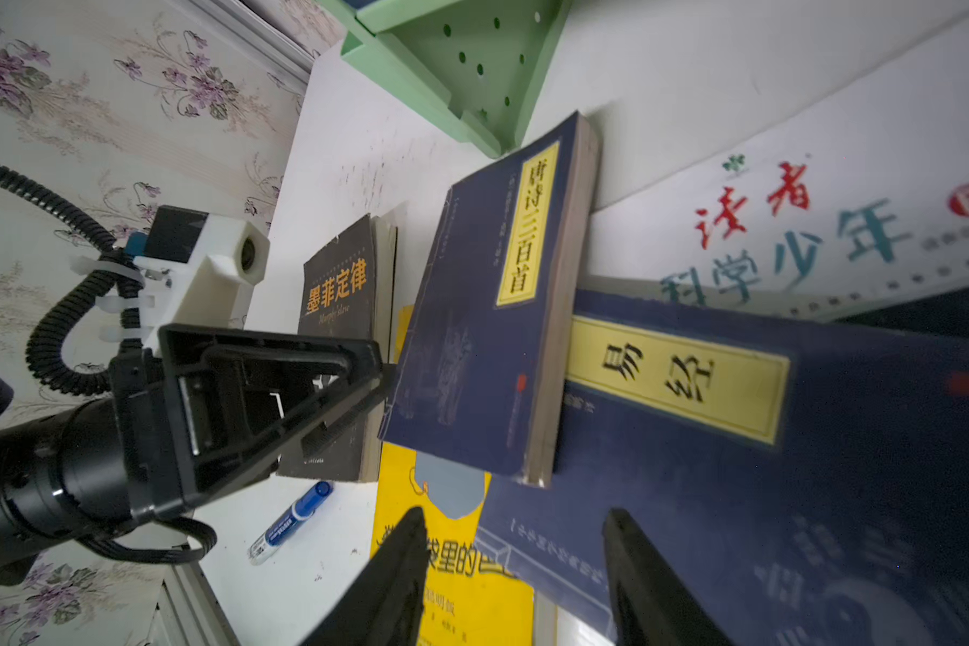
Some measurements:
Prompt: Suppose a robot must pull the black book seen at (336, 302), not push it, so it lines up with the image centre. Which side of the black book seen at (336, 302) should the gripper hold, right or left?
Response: right

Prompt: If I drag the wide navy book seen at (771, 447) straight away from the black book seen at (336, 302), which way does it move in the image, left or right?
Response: right

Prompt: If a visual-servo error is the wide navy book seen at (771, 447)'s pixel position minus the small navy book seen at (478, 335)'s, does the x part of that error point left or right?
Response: right

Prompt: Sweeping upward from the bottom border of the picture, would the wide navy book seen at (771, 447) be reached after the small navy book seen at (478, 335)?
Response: no

